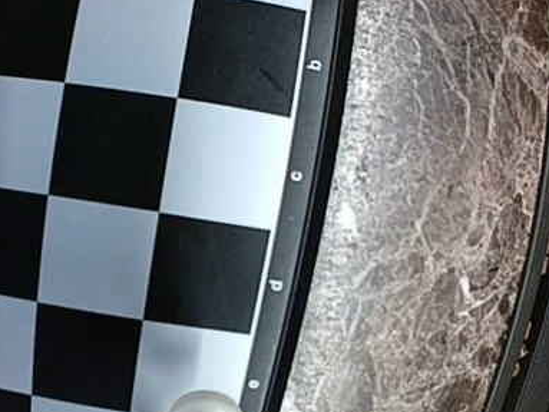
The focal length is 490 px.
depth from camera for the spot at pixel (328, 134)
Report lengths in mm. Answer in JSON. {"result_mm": 139}
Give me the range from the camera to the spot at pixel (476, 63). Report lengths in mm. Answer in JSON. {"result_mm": 163}
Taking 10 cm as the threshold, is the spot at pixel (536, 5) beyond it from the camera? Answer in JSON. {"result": true}
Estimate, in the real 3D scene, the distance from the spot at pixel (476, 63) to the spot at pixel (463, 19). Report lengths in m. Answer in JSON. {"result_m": 0.016}
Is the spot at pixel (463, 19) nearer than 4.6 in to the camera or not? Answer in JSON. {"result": false}
